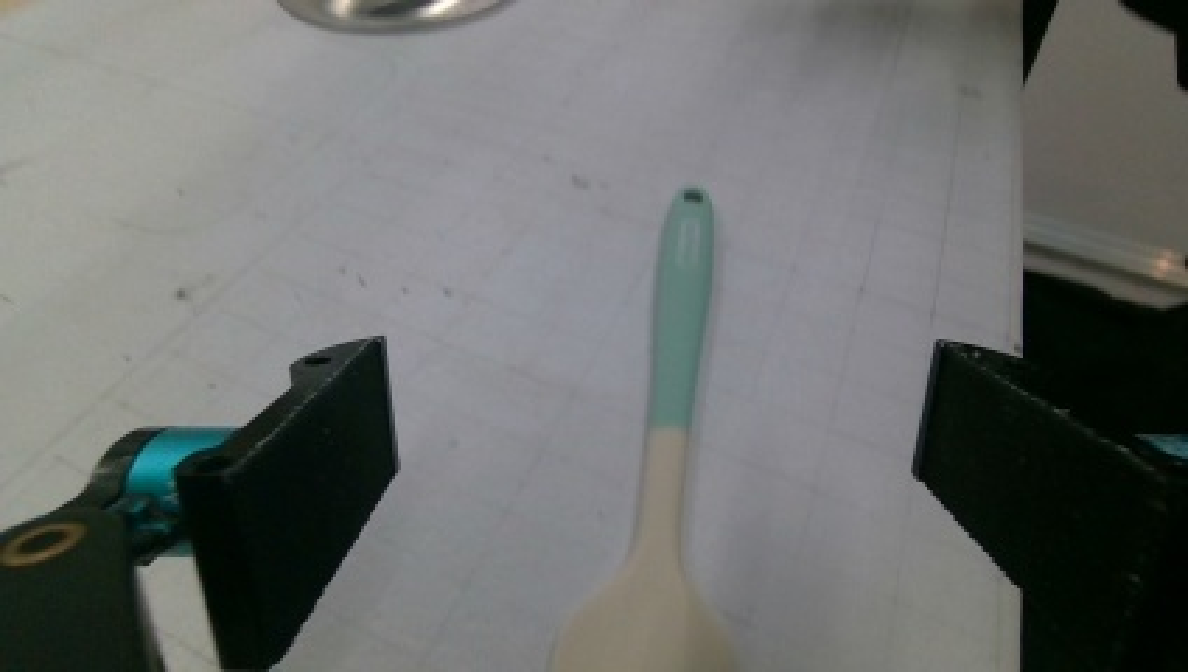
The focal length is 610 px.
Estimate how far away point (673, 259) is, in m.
0.216
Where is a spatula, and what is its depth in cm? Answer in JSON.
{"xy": [645, 628], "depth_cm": 14.2}
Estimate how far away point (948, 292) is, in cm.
21.0
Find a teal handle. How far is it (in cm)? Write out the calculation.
Location: (687, 242)
Opposite edges: (656, 306), (706, 311)
Size in pixels = sqrt((706 - 656)^2 + (311 - 306)^2) = 50 px
Real size ≈ 1.7 cm
Distance from the camera = focal length * real size / size in pixels = 610 * 1.7 / 50 = 20.7 cm
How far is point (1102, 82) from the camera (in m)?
0.891
